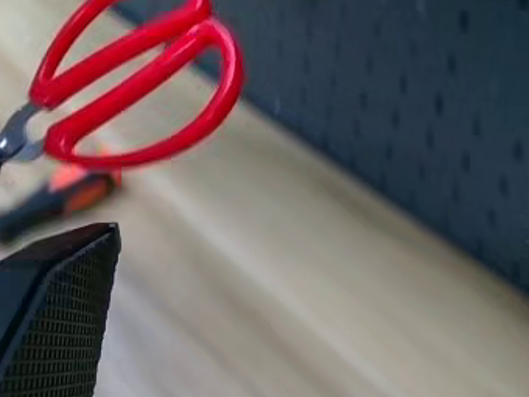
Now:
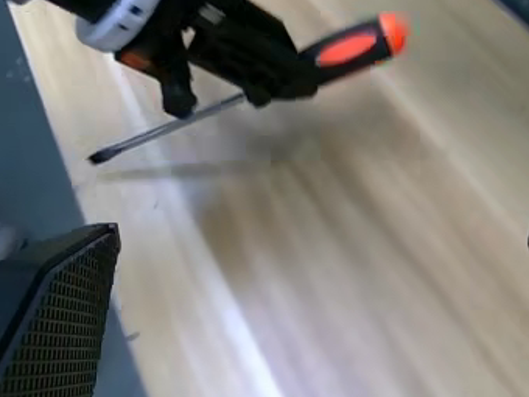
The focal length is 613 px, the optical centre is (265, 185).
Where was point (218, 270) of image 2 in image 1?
hidden
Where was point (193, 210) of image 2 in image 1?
out of view
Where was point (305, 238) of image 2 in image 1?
hidden
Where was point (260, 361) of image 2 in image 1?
out of view
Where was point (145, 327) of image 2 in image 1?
out of view
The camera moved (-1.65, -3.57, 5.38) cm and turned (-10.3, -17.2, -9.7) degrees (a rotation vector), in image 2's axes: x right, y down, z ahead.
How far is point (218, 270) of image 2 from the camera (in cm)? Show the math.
In image 1: hidden, so can't triangulate
Depth by eye ≈ 31.1 cm
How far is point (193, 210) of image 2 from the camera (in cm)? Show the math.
In image 1: out of view, so can't triangulate
Depth by eye ≈ 33.3 cm
